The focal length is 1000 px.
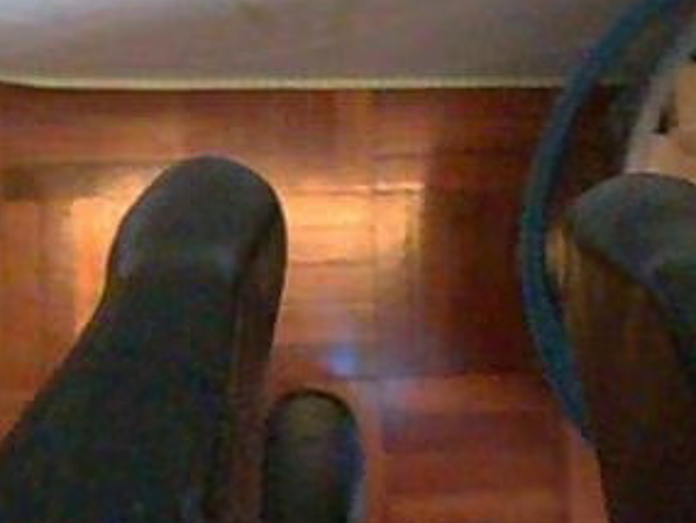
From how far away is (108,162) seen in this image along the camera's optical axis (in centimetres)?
62.4

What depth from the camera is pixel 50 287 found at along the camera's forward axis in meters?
0.624

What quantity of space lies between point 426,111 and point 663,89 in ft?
0.947

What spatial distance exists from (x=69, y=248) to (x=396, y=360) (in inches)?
8.64

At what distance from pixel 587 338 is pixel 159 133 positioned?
1.816ft

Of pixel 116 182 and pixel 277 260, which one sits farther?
pixel 116 182

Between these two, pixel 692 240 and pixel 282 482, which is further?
pixel 282 482

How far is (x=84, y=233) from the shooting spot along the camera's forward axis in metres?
0.625

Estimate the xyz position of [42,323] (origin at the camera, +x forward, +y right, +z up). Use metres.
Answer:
(0.624, -0.192, -0.038)

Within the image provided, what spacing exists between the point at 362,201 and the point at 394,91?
0.075 meters

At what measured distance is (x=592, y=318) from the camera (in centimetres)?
9.6

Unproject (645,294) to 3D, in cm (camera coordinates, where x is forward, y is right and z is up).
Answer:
(7.9, 2.4, -0.3)

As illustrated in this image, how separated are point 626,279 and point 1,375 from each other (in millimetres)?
595

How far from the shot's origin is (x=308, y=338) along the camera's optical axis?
0.639 metres

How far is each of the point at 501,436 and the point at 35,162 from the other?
0.344m

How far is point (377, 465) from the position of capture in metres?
0.640

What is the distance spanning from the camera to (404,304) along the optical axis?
0.642 m

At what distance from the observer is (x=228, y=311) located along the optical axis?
74mm

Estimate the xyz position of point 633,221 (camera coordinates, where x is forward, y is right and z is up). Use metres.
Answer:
(0.088, 0.025, 0.004)

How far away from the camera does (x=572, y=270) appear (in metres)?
0.100
